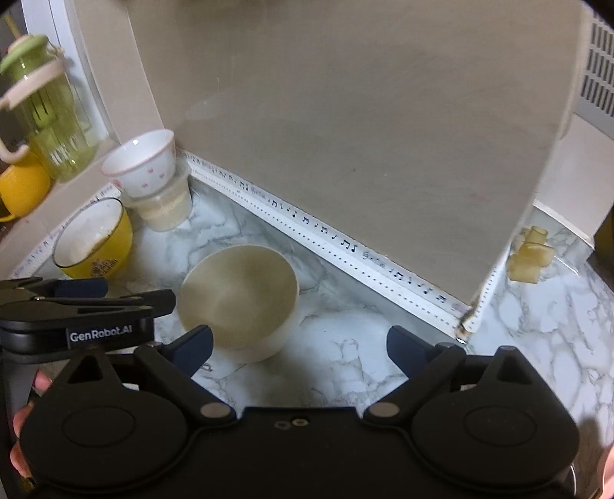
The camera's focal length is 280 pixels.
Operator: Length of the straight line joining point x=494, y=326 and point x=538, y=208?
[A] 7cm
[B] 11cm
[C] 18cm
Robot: [C]
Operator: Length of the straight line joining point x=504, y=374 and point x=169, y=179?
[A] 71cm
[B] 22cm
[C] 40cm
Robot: [C]
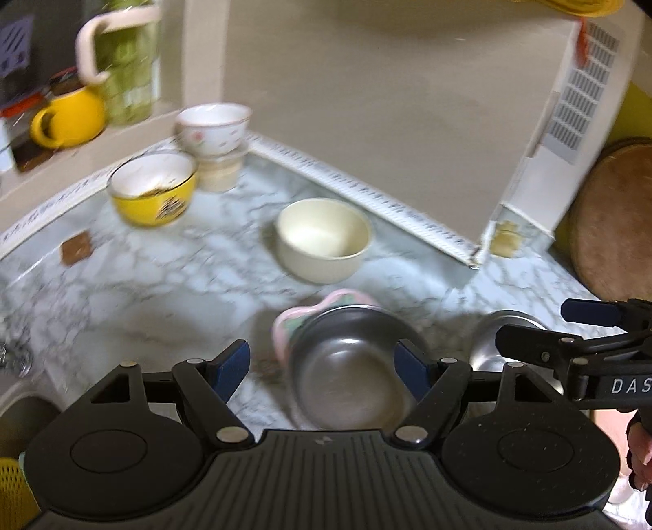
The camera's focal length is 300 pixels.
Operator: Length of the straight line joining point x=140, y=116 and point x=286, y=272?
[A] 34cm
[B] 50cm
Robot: [A]
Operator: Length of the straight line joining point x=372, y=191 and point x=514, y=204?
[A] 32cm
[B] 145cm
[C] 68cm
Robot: [A]
